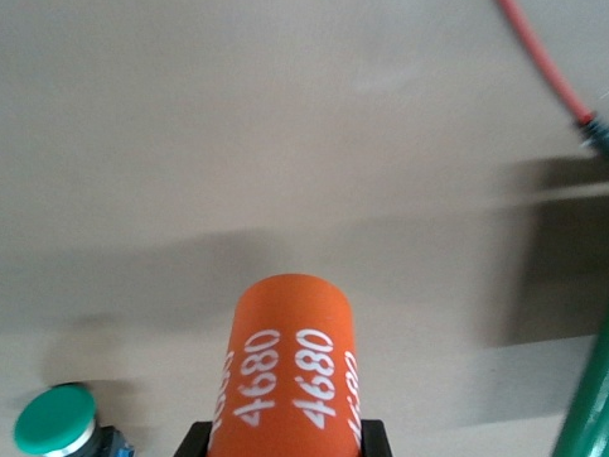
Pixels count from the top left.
1. Find the distance between the surface at [129, 183] and the camera.
20.8 centimetres.
2. Work out how far the surface at [448, 408] is from the camera's viewpoint.
30.4 centimetres.
3. depth from camera for the surface at [9, 51]
17.9 centimetres.
4. Say the depth of the surface at [523, 18].
19.4 centimetres.
5. What's the z-distance of the surface at [228, 407] from the camera?
13.2 centimetres.
6. The surface at [448, 408] and the surface at [293, 0]: distance?
25.2 centimetres.
7. Find the depth of the surface at [293, 0].
18.2 centimetres.
